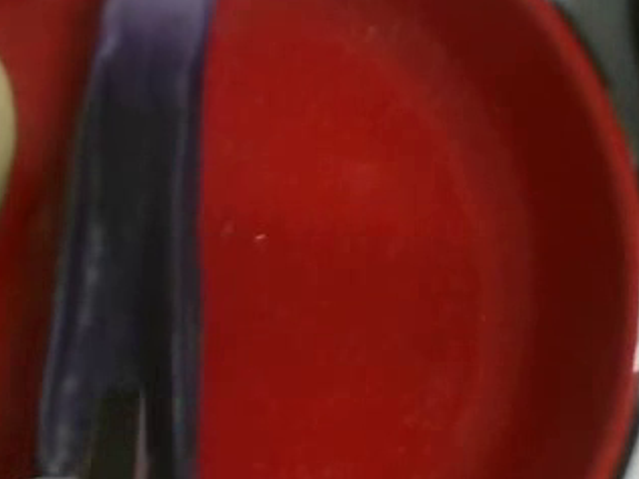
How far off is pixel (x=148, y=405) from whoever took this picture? 0.258 m.
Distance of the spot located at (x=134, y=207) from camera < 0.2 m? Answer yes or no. No.
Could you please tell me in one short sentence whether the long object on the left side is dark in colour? Yes, the long object on the left is dark.
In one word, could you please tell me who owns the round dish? Unknown
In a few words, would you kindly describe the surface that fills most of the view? A red, round, rimmed dish
